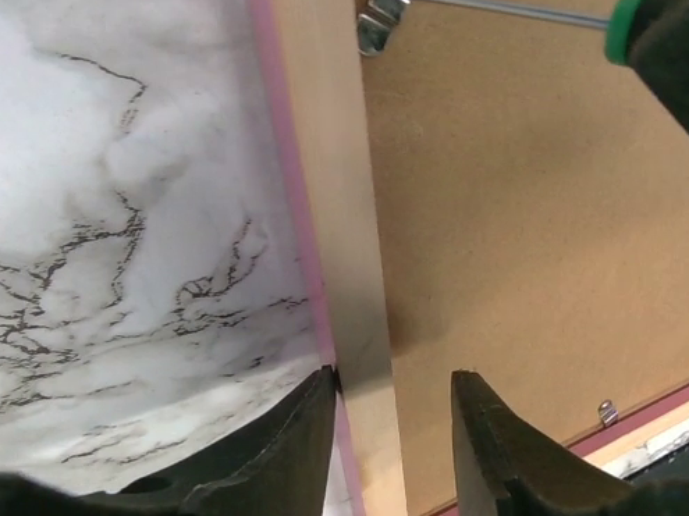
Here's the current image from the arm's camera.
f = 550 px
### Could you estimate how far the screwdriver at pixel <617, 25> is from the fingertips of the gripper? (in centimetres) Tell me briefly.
roughly 10.2cm

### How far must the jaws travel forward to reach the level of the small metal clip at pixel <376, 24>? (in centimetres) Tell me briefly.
Roughly 3.7cm.

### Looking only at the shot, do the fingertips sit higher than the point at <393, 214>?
No.

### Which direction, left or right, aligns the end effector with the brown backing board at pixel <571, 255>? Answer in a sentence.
Pretty sure it's right.

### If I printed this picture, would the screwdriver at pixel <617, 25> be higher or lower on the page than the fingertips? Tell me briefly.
In the picture, the screwdriver at pixel <617, 25> appears higher than the fingertips.

